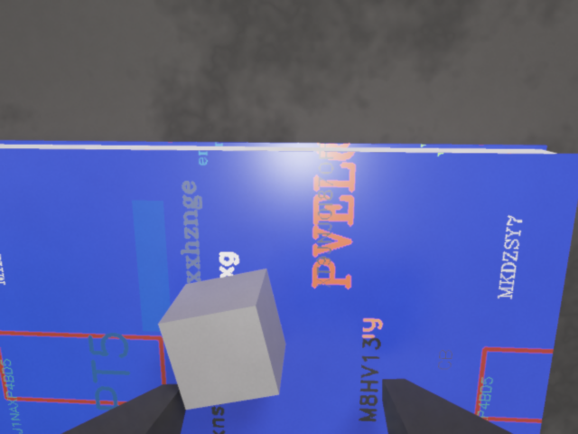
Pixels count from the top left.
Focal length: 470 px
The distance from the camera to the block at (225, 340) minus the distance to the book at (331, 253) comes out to -23 mm.
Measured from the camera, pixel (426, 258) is 165 mm away.
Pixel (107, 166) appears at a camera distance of 164 mm.
